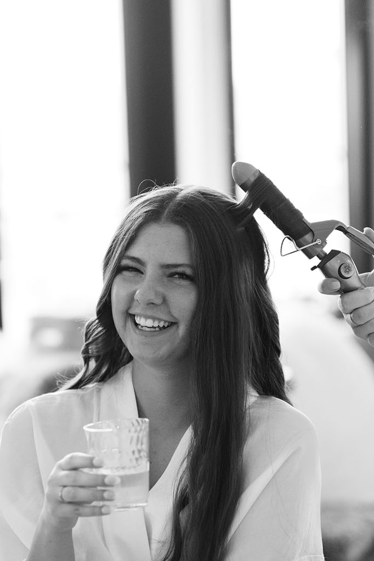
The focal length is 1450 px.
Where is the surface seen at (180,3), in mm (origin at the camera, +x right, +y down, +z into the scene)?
(-25, -983, 5165)

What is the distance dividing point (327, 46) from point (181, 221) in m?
4.00

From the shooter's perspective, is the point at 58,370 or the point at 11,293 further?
the point at 11,293

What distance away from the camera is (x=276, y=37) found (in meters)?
5.47

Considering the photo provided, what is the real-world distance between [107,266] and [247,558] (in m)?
0.41

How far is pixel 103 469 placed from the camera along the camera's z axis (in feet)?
5.14

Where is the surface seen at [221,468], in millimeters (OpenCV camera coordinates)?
(41, 227, 1748)

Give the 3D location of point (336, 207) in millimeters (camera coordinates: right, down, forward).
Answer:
(589, -289, 5748)

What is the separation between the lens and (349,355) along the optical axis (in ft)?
11.5

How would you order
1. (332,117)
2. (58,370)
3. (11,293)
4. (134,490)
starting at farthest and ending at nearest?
(332,117)
(11,293)
(58,370)
(134,490)

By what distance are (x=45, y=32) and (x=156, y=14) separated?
0.50 m

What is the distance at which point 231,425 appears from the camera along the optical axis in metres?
1.76

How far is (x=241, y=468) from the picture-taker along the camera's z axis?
69.5 inches

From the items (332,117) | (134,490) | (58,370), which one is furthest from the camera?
(332,117)

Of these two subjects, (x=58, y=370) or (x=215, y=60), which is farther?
(x=215, y=60)

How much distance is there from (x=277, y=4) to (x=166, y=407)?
3828 millimetres

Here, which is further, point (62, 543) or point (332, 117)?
point (332, 117)

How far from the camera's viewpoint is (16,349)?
4.13 metres

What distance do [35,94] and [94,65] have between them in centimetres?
29

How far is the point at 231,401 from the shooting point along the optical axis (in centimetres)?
177

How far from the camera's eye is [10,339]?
4392 mm

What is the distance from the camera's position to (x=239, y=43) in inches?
210

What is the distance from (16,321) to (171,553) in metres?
3.11
